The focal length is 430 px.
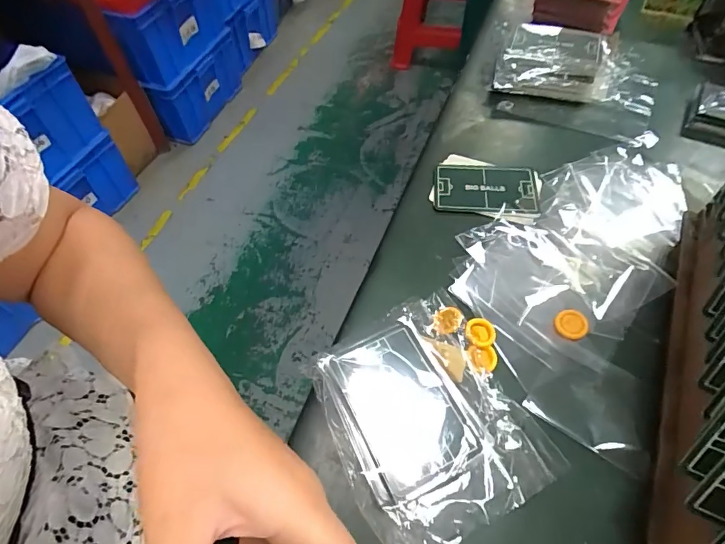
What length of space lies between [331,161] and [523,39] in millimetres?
1118

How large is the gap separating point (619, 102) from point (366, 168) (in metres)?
1.08

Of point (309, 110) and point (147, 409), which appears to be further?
point (309, 110)

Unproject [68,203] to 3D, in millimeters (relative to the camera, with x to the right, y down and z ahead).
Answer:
(-214, -50, 304)

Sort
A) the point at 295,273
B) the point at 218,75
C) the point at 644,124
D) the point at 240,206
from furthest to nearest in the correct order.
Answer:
the point at 218,75
the point at 240,206
the point at 295,273
the point at 644,124

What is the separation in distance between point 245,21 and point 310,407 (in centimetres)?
195.6

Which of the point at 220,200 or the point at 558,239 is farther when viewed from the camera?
the point at 220,200

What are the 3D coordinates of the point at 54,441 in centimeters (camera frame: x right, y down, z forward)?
(-23.4, 12.8, 31.7)

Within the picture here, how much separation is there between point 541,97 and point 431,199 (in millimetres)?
174

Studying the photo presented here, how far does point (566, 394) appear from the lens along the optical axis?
274mm

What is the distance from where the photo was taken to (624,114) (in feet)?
1.39

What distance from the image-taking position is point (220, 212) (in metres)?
1.38

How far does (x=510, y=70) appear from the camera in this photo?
41.7 cm

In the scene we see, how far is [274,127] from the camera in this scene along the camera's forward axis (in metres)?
1.65

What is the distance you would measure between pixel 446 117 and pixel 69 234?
344 millimetres

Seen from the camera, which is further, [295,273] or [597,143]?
[295,273]

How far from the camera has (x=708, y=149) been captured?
407mm

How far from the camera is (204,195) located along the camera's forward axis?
4.704ft

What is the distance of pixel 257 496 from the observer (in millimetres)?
169

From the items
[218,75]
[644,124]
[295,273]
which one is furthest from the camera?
[218,75]

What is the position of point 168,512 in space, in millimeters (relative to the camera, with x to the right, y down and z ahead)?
(-74, 92, 161)

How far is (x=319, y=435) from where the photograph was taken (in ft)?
0.86

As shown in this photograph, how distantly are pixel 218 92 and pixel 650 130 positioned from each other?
1.56 meters
